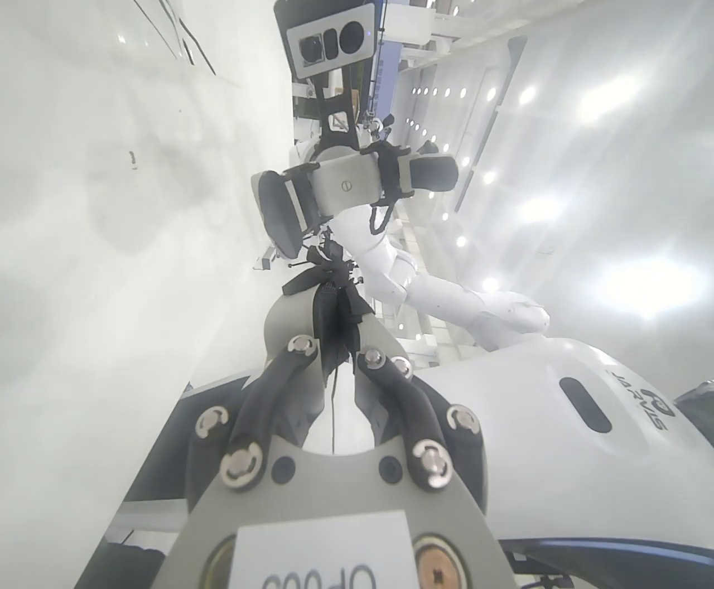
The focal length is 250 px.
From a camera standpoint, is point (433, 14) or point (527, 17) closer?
point (527, 17)

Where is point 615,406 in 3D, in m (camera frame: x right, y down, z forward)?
(0.323, 0.136, 0.296)

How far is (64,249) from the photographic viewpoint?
0.464ft

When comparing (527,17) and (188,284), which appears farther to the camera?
(527,17)

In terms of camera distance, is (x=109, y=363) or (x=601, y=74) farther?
(x=601, y=74)

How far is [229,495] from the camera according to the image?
0.054m

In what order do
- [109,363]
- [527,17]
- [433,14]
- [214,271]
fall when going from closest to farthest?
[109,363] → [214,271] → [527,17] → [433,14]

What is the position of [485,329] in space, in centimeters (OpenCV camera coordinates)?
(30.5, 8.0, 53.6)

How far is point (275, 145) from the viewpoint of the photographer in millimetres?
486

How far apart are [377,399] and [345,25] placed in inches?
9.09

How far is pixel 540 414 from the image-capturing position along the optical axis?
1.047 feet

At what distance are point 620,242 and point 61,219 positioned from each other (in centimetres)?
538.4

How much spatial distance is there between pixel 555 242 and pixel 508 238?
756mm

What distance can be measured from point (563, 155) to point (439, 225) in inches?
104.90

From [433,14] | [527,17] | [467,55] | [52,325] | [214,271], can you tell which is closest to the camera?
[52,325]

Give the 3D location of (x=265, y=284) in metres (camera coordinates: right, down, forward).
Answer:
(-0.843, -0.093, 2.692)

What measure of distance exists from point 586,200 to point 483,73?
133.54 inches

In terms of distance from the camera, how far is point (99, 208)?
15.8 centimetres

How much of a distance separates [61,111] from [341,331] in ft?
0.624

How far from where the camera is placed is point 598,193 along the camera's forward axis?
3671mm

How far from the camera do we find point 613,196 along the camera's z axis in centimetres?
353.6

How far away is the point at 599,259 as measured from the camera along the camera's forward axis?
3763 millimetres

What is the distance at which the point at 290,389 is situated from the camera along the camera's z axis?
0.271ft
